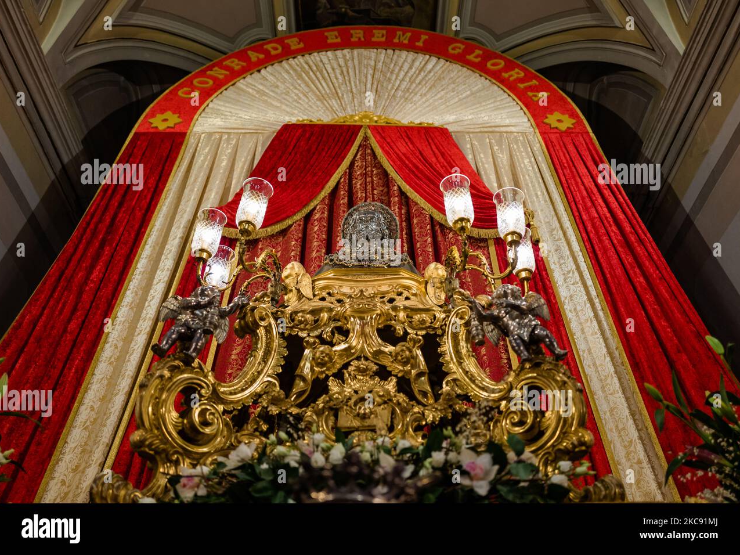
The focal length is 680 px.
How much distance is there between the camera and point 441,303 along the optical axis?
2846 mm

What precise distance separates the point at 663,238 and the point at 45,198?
14.0ft

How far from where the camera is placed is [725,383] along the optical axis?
2921 mm

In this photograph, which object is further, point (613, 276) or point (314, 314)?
point (613, 276)

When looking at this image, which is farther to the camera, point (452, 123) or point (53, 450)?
point (452, 123)

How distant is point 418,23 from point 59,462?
4.67 meters

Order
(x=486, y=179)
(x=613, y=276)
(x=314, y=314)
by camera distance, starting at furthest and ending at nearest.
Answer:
(x=486, y=179) → (x=613, y=276) → (x=314, y=314)

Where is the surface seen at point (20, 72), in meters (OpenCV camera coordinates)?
(-2.29, -1.35, 4.49)

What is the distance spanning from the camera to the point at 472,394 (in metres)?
2.47

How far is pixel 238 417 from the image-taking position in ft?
9.13

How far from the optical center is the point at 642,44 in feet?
16.9

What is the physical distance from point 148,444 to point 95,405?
89cm

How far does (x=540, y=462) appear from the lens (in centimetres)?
215

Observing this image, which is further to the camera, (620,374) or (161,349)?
(620,374)

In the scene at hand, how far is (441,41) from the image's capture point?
544 cm

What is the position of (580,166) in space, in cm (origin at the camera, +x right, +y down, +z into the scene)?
(132, -70, 429)

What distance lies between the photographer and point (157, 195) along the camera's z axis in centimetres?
408

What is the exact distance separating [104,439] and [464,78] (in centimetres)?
365

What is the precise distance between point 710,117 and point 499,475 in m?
3.47

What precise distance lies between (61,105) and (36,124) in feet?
1.09

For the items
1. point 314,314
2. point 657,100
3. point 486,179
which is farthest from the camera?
point 657,100

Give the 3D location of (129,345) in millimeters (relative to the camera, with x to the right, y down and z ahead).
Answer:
(-1127, 320, 3207)

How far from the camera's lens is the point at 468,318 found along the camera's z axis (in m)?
2.63
